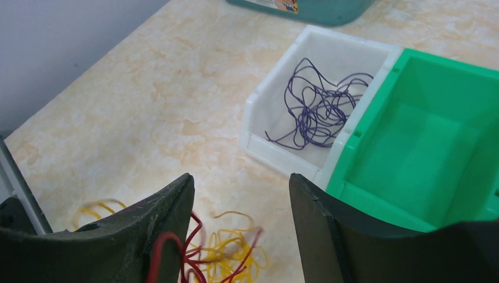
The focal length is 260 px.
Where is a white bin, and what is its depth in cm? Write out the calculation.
Pixel: (343, 54)
Edge pixels: (273, 167), (347, 34)
Apparent size = √((347 - 273)² + (167 - 34)²) = 152 px
Real size ≈ 18.4 cm
Distance = focal length · real size / apparent size = 260 · 18.4 / 152 = 31.5 cm
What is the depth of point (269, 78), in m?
0.306
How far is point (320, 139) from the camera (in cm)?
32.8
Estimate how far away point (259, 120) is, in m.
0.317
